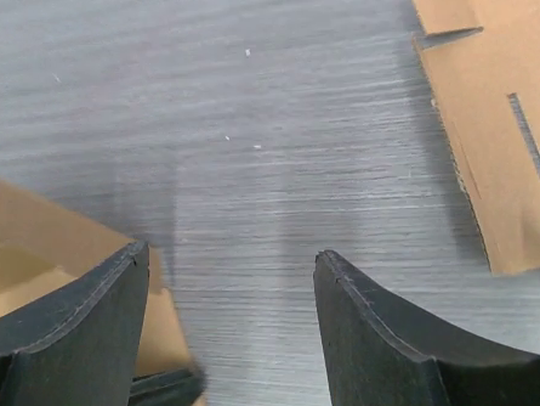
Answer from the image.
the paper box at x=529, y=89 left or right of hand = right
fingers to the paper box at x=529, y=89 forward along the gripper's pointing direction (centimeters) = 12.0
